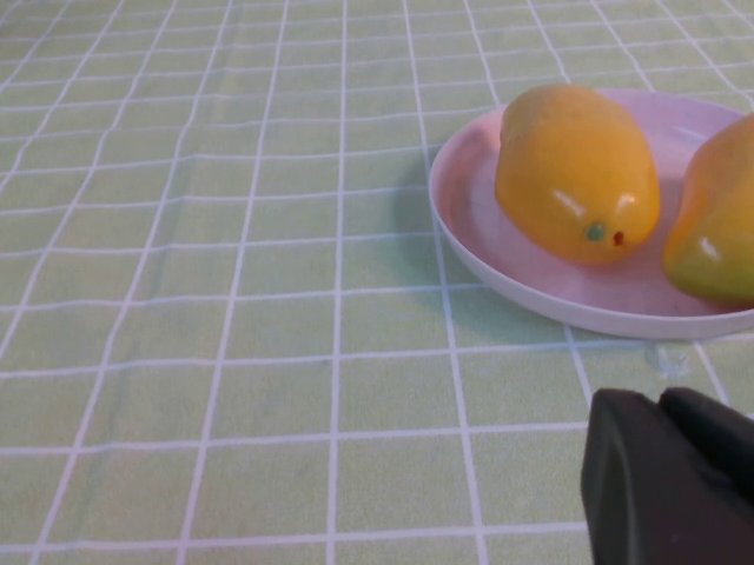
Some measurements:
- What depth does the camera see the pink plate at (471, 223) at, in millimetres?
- 355 millimetres.
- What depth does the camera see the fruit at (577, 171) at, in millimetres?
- 289 millimetres.
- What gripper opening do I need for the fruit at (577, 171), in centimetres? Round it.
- 7 centimetres.
